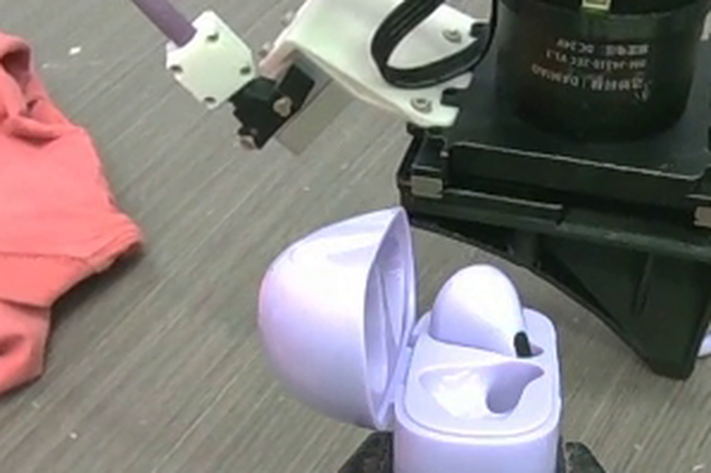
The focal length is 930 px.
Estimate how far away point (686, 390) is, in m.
0.330
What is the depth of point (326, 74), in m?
0.271
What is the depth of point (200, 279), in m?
0.403
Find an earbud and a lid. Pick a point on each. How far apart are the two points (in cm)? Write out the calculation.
Earbud: at (476, 310), depth ≈ 12.8 cm
Lid: at (341, 288), depth ≈ 11.0 cm
Gap across the image ≈ 1.6 cm
Depth gap = 12.8 − 11.0 = 1.8 cm
Distance = √(gap across the image² + depth gap²) = √(1.6² + 1.8²) = 2.4 cm
